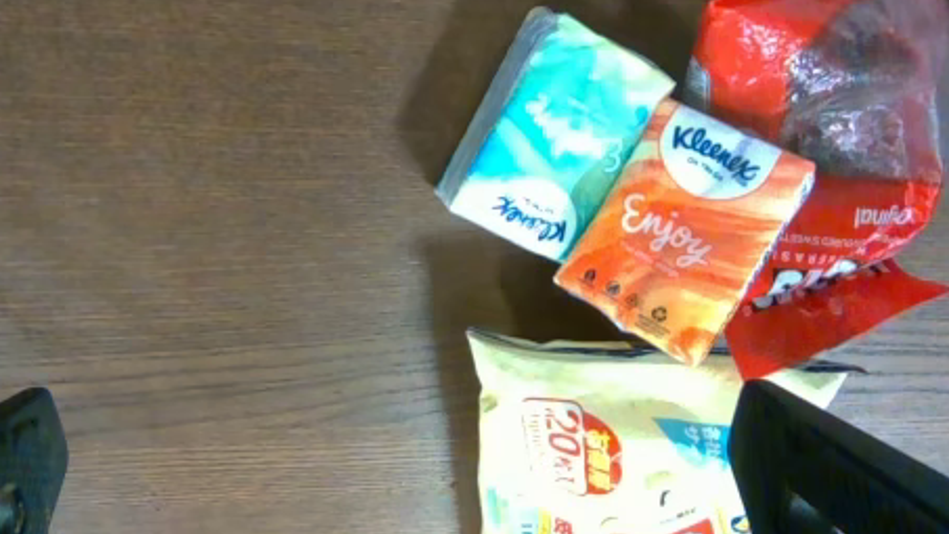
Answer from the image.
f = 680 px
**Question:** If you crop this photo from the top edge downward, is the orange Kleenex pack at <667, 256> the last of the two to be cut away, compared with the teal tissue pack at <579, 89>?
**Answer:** yes

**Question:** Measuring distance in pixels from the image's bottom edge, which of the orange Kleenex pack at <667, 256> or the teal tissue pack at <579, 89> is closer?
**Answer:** the orange Kleenex pack

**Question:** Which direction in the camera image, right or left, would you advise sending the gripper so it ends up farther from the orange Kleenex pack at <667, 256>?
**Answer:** left

